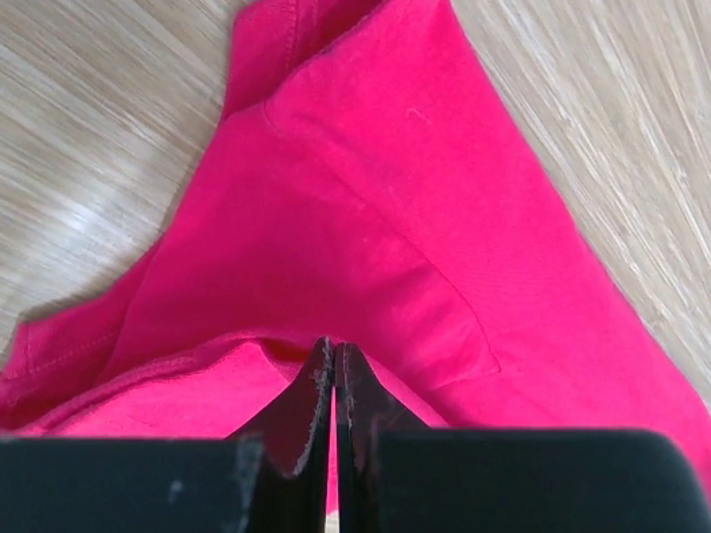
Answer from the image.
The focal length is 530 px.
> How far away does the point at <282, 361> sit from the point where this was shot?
21.7 cm.
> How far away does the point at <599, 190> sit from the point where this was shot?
28.4 cm.
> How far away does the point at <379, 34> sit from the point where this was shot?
18.4 cm.
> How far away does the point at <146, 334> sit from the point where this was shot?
20.6 cm.
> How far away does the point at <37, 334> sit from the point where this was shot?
19.2 cm.
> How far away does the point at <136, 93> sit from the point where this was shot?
17.2 cm.
